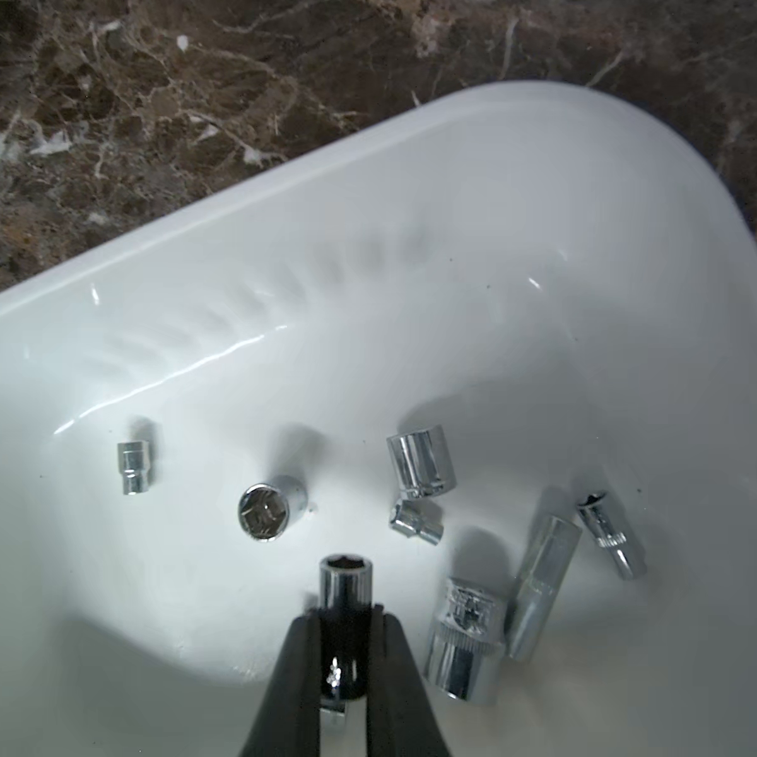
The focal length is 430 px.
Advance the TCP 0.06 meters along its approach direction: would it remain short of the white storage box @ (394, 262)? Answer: Yep
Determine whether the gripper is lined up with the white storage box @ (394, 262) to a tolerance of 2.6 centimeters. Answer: Nope
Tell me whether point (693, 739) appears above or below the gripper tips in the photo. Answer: Below
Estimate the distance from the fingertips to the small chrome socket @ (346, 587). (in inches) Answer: 0.5
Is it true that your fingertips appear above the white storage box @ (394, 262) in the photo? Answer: Nope
